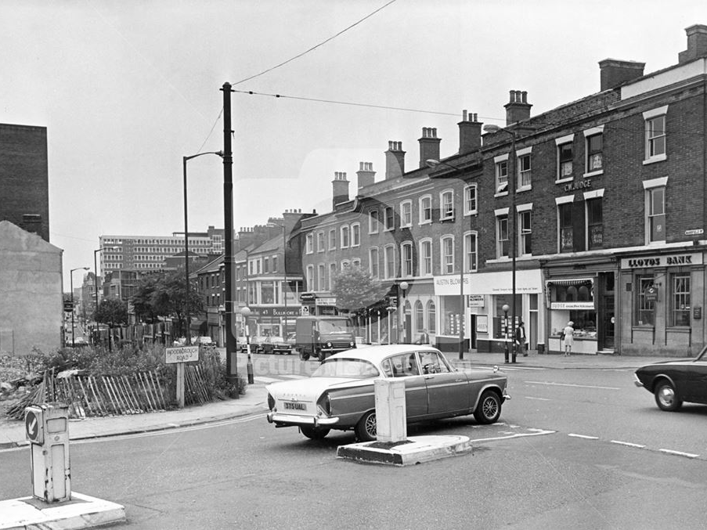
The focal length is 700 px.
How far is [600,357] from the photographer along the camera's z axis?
30.4m

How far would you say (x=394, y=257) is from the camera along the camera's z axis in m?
38.9

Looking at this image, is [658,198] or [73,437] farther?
[658,198]

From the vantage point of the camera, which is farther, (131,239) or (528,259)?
(131,239)

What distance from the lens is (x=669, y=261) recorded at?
28097 millimetres

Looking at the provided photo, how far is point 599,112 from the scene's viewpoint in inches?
1245

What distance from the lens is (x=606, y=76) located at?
3239cm

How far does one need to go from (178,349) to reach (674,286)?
20718mm

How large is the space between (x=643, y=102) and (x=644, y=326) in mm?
9332

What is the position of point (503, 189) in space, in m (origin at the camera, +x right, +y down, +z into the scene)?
(8.18, -4.13, 38.31)

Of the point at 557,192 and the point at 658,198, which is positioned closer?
the point at 658,198

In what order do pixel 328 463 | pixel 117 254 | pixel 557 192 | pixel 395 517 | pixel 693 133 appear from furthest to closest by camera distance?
pixel 117 254, pixel 557 192, pixel 693 133, pixel 328 463, pixel 395 517

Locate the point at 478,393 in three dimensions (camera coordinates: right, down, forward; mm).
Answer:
(2141, 2195, 12024)

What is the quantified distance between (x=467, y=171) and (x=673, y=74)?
1462cm

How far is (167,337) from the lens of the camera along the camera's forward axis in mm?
23054

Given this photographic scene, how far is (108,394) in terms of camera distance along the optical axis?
15.6 m

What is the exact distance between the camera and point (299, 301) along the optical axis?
45674 millimetres

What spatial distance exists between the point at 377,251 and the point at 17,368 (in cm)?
1926

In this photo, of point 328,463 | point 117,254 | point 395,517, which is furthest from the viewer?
point 117,254

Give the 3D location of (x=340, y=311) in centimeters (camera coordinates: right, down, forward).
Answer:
(-78, 275, 4118)

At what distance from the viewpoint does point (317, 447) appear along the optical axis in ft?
35.6

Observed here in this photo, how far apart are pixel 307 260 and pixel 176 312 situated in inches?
546

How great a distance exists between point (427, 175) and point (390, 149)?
3482 mm
